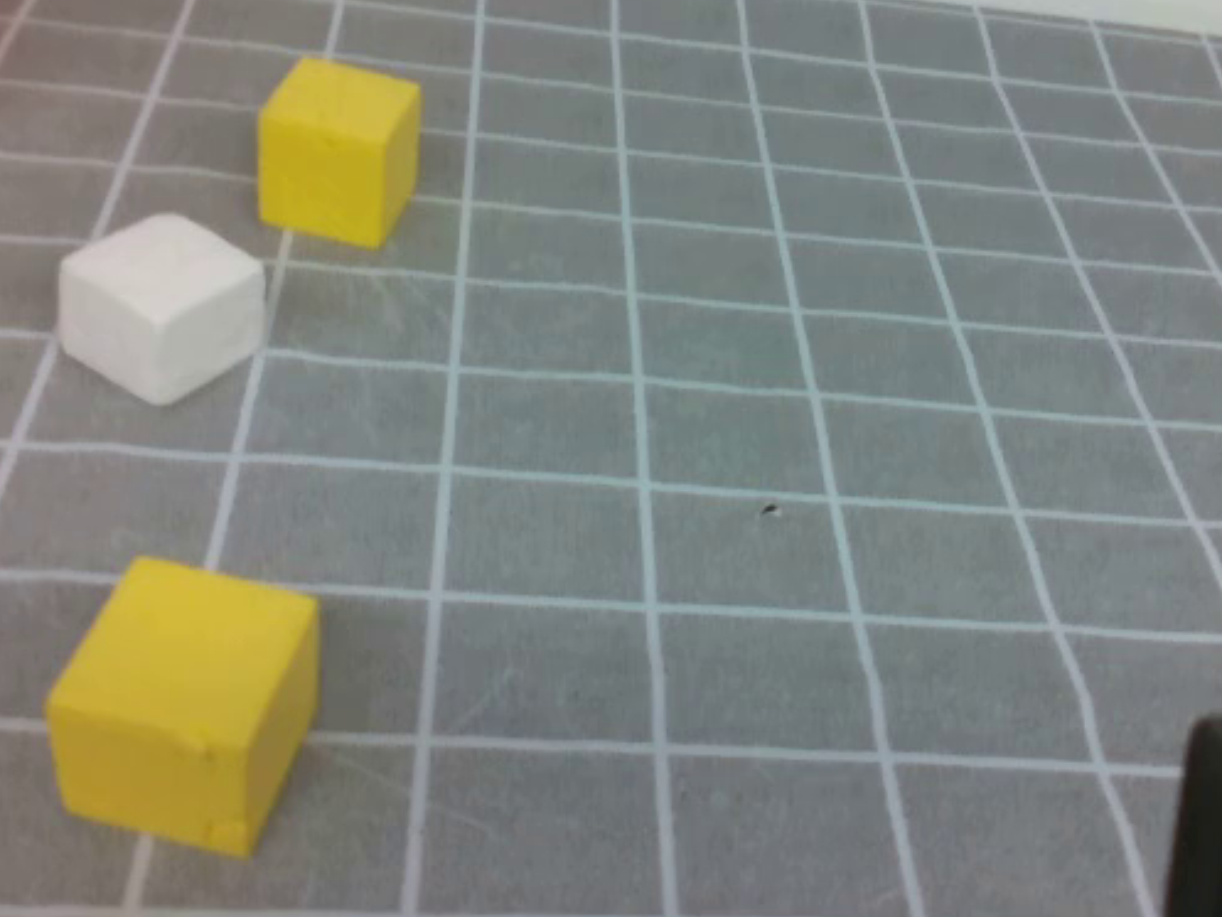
Give me the width of the yellow cube seen at 178,711, please.
Answer: I'd put it at 0.047 metres.
The yellow cube seen at 178,711 — depth?
Answer: It's roughly 0.259 metres from the lens.
